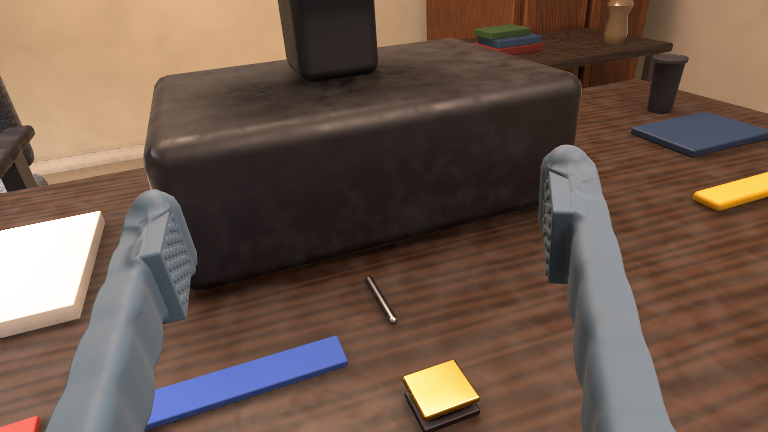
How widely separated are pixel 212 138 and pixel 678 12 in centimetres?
326.0

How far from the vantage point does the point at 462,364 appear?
53.4 cm

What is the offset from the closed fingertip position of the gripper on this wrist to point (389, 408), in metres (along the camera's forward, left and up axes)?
(0.313, -0.013, -0.196)

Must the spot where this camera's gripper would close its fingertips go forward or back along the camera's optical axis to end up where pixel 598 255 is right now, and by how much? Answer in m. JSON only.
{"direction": "back", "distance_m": 0.059}

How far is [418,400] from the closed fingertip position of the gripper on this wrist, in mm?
341

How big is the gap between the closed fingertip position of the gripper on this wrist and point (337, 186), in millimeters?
483

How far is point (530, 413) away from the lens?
47.5 cm

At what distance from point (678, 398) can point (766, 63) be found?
283.3cm

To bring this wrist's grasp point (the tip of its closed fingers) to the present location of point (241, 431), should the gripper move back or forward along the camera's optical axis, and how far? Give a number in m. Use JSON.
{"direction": "forward", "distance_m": 0.300}

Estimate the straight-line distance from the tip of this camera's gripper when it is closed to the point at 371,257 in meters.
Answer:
0.554

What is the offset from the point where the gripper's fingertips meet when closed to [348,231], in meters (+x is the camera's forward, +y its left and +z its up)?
(0.516, 0.042, -0.025)

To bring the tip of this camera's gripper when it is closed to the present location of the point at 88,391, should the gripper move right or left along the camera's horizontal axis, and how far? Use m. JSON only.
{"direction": "left", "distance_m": 0.051}

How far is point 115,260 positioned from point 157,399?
1.428ft

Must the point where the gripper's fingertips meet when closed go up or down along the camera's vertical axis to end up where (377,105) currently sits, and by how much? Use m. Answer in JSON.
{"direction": "up", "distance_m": 0.143}

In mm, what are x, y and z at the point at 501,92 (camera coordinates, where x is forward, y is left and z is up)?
(693, -166, 175)

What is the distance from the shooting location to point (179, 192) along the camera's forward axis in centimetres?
58.4

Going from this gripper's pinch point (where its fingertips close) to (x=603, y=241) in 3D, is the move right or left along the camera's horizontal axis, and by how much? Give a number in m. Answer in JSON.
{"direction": "right", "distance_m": 0.063}

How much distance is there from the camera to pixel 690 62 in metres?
2.927

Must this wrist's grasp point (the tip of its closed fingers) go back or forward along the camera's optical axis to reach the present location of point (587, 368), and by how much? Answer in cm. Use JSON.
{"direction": "back", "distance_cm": 8.3}

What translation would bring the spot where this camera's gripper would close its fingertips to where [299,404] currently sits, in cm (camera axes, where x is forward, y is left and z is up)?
(32.4, 7.8, -19.6)
